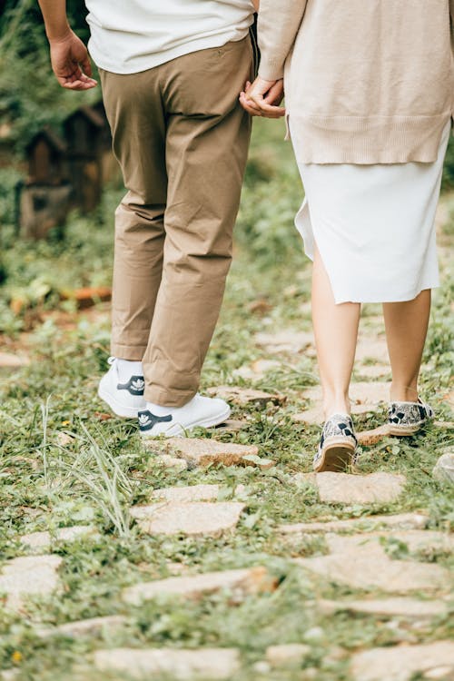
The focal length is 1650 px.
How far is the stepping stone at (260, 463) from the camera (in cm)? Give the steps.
Endpoints: (242, 459), (274, 465)
Physical span ≈ 8.9 cm
Span in pixels = √((274 - 242)² + (465 - 459)²) = 33 px
Depth = focal length × physical span / span in pixels = 1650 × 8.9 / 33 = 445.0 cm
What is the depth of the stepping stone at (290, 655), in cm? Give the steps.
Endpoints: (265, 656), (309, 652)
Physical span ≈ 7.1 cm
Span in pixels = √((309 - 265)² + (656 - 652)²) = 44 px
Depth = focal length × physical span / span in pixels = 1650 × 7.1 / 44 = 266.2 cm
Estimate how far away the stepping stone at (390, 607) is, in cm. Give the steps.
Endpoints: (317, 607), (448, 607)
Physical span ≈ 22.7 cm
Span in pixels = 448 - 317 = 131 px
Depth = focal length × physical span / span in pixels = 1650 × 22.7 / 131 = 285.9 cm
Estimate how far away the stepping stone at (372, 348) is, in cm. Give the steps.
Endpoints: (355, 356), (388, 356)
Physical span ≈ 13.6 cm
Span in pixels = 388 - 355 = 33 px
Depth = focal length × physical span / span in pixels = 1650 × 13.6 / 33 = 680.0 cm
